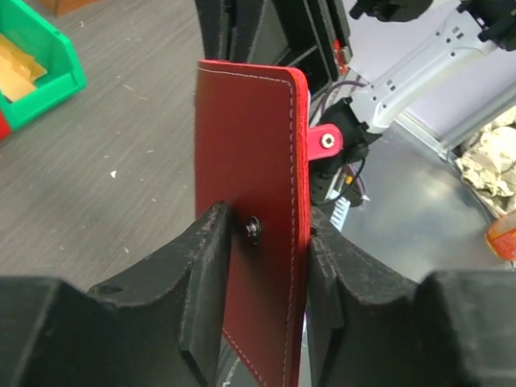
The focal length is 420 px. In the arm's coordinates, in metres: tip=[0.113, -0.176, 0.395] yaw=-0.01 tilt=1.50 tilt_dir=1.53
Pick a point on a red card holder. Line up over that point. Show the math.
Red card holder: pixel (251, 96)
Where the gripper would land: (106, 369)
Gap right in the image ≈ -0.020 m (measured parallel to the ground, though from here the point appears right of the landing spot)
Gap up in the image ≈ 0.018 m
Image right, in the arm's axes = (cos(yaw), sin(yaw)) = (cos(-0.01), sin(-0.01)) = (1.000, -0.010)
Image up, in the arm's axes = (-sin(yaw), cos(yaw)) = (0.010, 1.000)
Move = gap right × image right + gap up × image up = -0.020 × (1.000, -0.010) + 0.018 × (0.010, 1.000) = (-0.020, 0.018) m
Goal = tip + move = (0.113, -0.176) + (-0.020, 0.018) = (0.093, -0.158) m
Length of the move = √((-0.020)² + 0.018²) = 0.027 m
Already lined up (within 0.02 m)? 0.027 ≥ 0.02, so no
